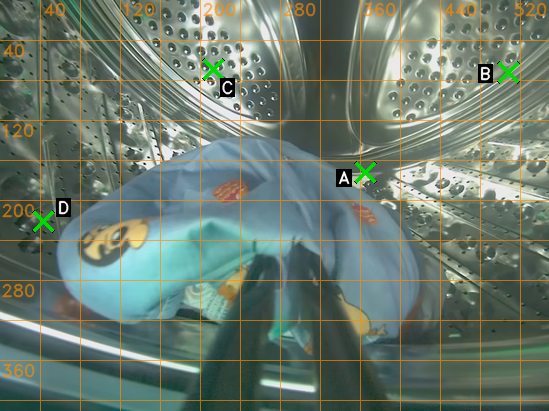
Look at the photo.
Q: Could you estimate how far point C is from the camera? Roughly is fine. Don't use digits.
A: thirty-four centimetres
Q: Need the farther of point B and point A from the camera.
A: point A
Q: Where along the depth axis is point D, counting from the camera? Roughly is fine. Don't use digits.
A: twenty-three centimetres
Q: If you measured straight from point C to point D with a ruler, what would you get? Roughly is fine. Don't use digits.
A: twenty-four centimetres
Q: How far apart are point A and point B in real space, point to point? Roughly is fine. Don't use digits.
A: eighteen centimetres
